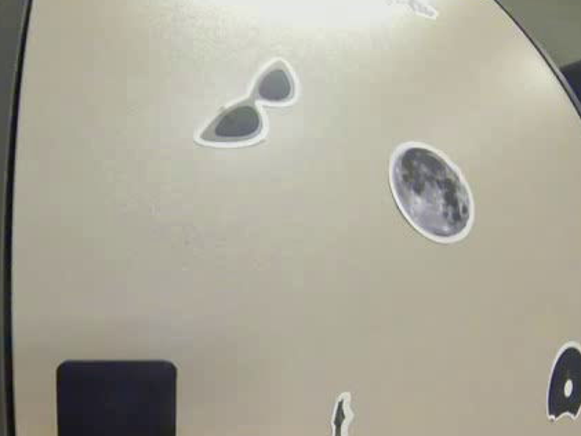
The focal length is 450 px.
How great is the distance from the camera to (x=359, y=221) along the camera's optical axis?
0.19 m

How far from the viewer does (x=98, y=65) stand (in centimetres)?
16.1

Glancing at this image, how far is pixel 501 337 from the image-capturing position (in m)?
0.20

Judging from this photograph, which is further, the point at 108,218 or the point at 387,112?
the point at 387,112

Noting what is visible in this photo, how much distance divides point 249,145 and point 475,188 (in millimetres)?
120

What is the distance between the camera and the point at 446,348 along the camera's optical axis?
185mm

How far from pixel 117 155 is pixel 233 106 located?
0.05 meters

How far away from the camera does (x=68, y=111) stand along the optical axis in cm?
14.9

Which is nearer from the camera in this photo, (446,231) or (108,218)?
(108,218)

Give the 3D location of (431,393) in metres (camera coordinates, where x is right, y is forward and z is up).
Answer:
(0.065, 0.174, -0.077)

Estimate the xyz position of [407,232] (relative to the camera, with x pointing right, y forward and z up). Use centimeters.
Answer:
(5.1, 19.4, -0.4)

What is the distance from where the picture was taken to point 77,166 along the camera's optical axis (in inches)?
5.59

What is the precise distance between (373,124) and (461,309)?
3.89 inches

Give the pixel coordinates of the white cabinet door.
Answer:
(298,298)

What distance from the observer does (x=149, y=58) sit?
0.557ft

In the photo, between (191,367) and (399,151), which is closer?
(191,367)

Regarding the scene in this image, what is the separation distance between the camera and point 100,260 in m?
0.14

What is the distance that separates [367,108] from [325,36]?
0.05 m
